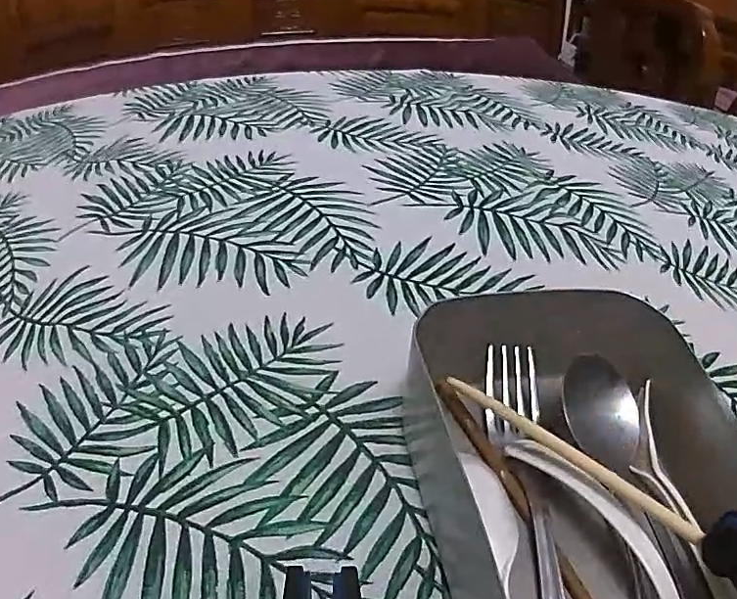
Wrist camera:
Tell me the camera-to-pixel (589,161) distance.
approximately 507 millimeters
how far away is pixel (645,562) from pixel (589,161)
approximately 398 millimeters
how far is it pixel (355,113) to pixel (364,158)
approximately 99 millimeters
